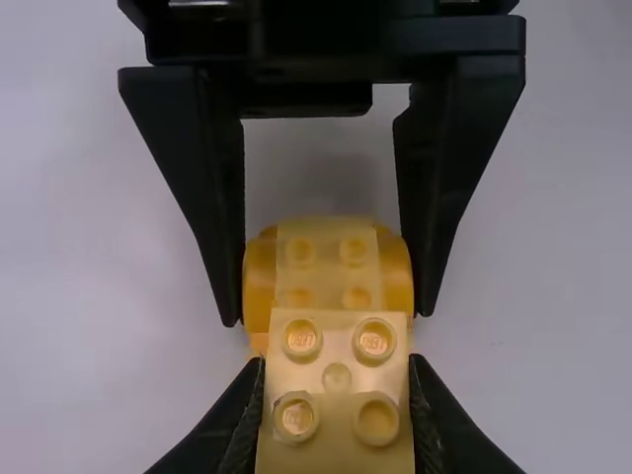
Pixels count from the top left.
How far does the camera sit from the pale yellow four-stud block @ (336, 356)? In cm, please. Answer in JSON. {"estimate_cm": 8.8}
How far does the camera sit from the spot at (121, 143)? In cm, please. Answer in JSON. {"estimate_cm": 19.6}
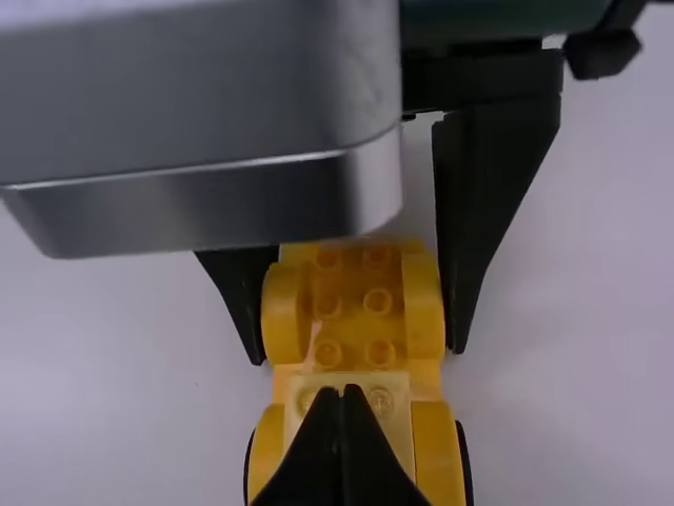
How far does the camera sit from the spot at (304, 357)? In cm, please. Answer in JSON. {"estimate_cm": 12.7}
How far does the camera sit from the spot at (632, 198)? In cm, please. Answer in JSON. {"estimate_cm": 15.5}
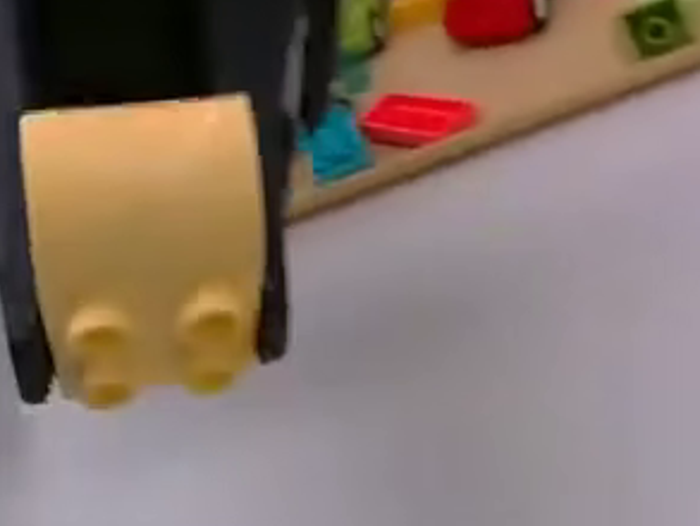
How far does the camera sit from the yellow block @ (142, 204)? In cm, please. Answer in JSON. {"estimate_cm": 12.1}
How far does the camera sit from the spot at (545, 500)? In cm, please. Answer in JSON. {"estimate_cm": 32.2}
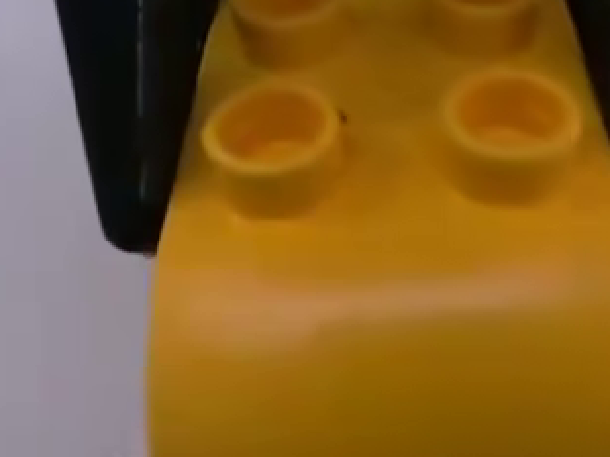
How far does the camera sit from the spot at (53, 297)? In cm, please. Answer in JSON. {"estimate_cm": 12.7}
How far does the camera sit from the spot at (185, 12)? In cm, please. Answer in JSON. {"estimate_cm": 6.3}
